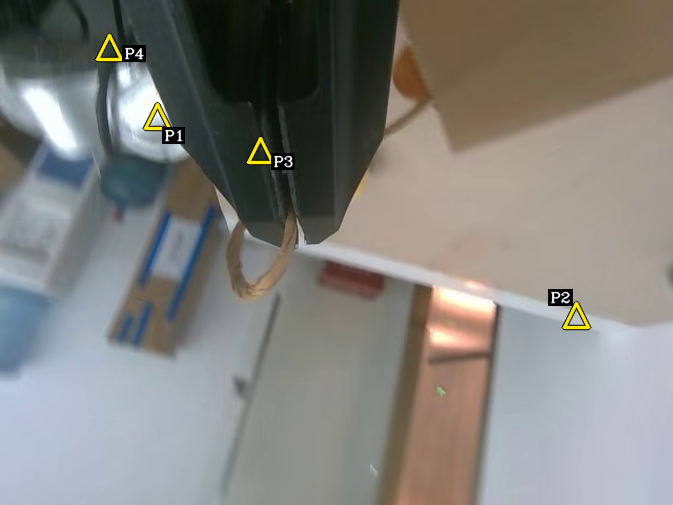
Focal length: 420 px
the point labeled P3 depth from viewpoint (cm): 6
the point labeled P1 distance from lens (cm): 26
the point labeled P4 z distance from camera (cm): 25
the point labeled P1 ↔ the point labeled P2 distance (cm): 81
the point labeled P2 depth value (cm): 79
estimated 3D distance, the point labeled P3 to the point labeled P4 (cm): 26
